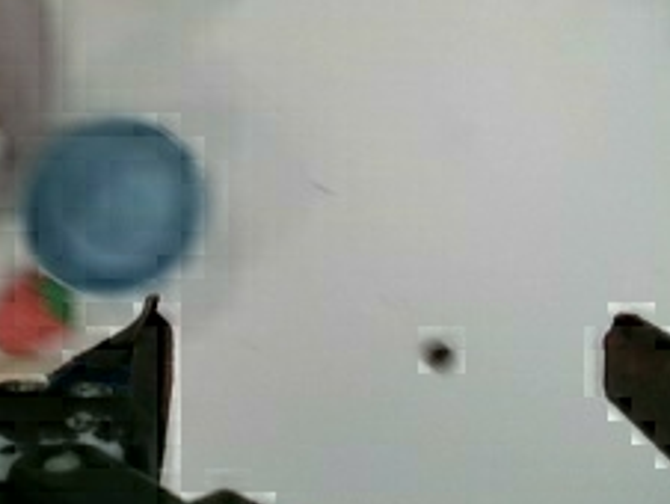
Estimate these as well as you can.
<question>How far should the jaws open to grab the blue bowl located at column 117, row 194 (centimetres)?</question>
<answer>Looks like 9.5 cm.</answer>
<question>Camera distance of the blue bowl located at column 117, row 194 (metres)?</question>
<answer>Approximately 0.493 m.</answer>
